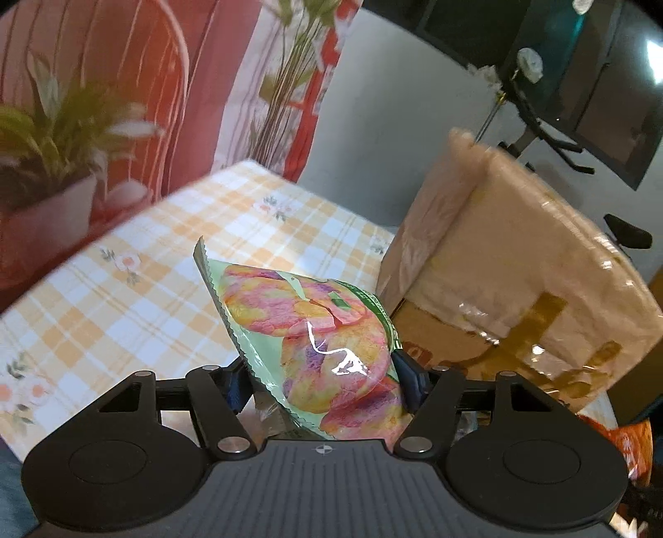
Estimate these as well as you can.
1. nearer the camera? the spot at column 359, row 157 or the spot at column 204, row 205
the spot at column 204, row 205
2. Straight-line distance, the spot at column 217, row 198 to the spot at column 218, row 120?
approximately 157 millimetres
3. So which is further, the spot at column 217, row 198 or the spot at column 586, row 289?
the spot at column 217, row 198
4. If I'm looking through this camera, how far away is the spot at column 307, row 356?
approximately 108 millimetres
5. What's nearer the camera in this picture, the spot at column 218, row 120 or the spot at column 500, row 356?
the spot at column 500, row 356
